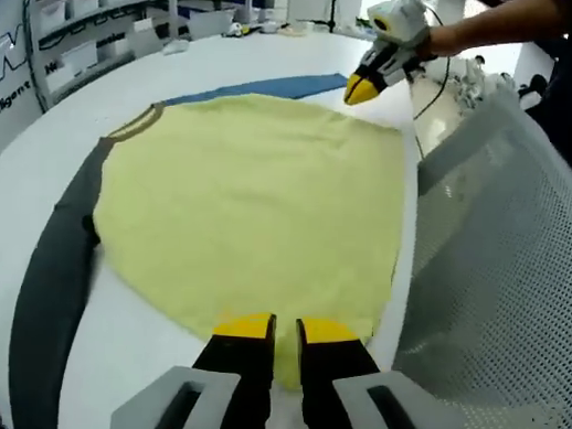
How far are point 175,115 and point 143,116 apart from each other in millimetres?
74

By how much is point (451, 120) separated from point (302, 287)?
3605mm

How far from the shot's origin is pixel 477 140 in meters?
0.208

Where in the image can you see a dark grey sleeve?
[53, 301]

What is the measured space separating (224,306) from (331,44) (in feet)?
4.251

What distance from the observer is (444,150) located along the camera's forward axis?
260 mm

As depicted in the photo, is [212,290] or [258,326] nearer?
[258,326]

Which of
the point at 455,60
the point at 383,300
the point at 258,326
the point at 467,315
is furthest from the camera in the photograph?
the point at 455,60

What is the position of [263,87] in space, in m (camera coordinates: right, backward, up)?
(-0.048, -0.434, 0.262)

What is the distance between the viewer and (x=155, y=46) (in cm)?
153.3

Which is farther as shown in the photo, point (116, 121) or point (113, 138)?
point (116, 121)

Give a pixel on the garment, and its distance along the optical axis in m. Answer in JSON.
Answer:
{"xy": [252, 224], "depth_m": 0.209}

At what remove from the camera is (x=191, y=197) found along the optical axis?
8.84 inches

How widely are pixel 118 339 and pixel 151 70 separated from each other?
0.836 m

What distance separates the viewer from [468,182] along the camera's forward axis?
20.5 centimetres

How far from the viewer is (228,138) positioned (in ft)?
0.979

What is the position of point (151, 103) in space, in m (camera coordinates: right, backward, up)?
(-0.282, -0.393, 0.232)

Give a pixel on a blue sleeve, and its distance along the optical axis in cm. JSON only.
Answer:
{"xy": [263, 88], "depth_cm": 43.1}

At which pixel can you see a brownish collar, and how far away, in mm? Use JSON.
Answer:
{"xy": [134, 125], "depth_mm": 322}

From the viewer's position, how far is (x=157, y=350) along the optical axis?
0.431ft

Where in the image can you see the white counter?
[31, 185]

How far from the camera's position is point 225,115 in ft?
1.120
